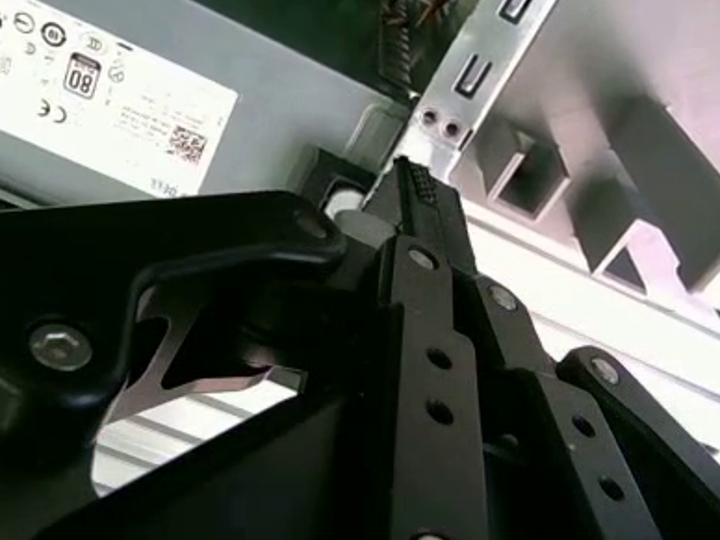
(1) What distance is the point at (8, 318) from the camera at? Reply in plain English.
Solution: 7.7 centimeters from the camera.
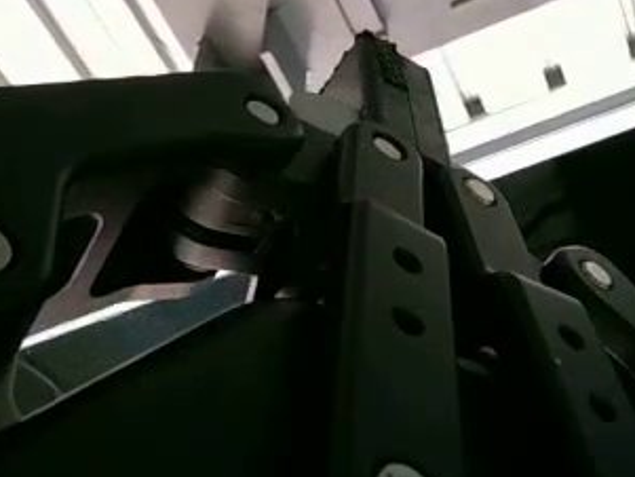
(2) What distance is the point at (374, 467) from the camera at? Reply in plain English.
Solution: 7.1 centimeters from the camera.
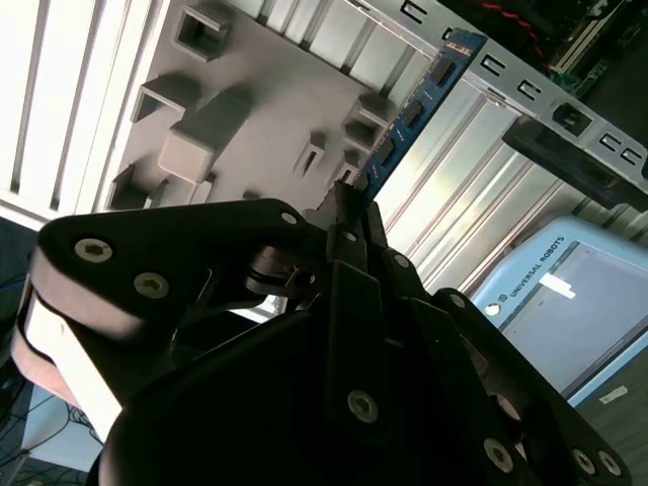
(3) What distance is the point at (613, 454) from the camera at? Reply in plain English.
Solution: 8.8 centimeters from the camera.
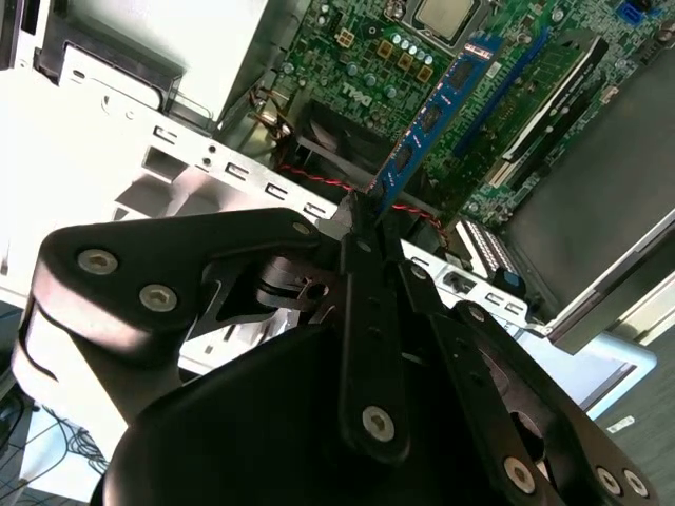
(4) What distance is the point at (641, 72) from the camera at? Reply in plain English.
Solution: 31.7 centimeters from the camera.
